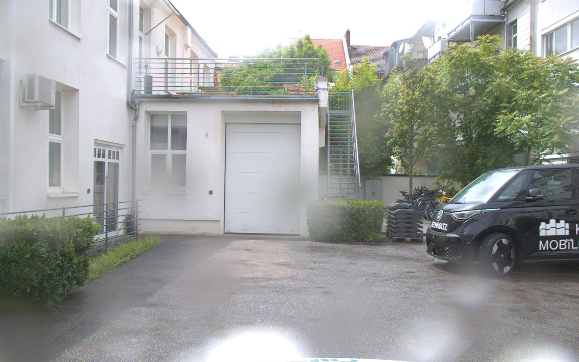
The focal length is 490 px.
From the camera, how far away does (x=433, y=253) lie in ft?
30.9

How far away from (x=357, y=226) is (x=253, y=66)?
5903 mm

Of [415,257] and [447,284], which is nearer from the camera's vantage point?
[447,284]

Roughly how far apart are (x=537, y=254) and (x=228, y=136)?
9.86 m

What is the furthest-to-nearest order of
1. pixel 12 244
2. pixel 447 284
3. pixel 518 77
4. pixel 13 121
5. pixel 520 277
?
pixel 518 77
pixel 13 121
pixel 520 277
pixel 447 284
pixel 12 244

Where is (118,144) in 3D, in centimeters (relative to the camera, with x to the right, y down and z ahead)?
(-511, -93, 1415)

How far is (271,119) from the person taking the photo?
50.5ft

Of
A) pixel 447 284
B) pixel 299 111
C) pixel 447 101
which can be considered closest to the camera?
pixel 447 284

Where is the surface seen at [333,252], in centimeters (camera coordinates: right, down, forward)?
(85, 155, 1060)

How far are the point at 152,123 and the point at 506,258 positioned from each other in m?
11.2

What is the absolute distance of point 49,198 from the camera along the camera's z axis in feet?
34.1

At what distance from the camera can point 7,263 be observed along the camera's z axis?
4845 mm

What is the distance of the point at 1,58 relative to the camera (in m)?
8.89

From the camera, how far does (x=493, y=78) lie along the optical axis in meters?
23.7

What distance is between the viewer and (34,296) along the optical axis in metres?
5.28

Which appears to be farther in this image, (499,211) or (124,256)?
(124,256)

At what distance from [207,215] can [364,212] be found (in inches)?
195

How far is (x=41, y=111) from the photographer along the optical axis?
33.2 ft

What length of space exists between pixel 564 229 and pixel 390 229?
18.4 feet

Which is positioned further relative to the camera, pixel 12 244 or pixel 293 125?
pixel 293 125

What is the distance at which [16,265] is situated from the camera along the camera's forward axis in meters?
4.89

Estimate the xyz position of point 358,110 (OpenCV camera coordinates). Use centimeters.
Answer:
(339, -341, 2579)

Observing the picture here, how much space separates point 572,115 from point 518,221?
11610 millimetres
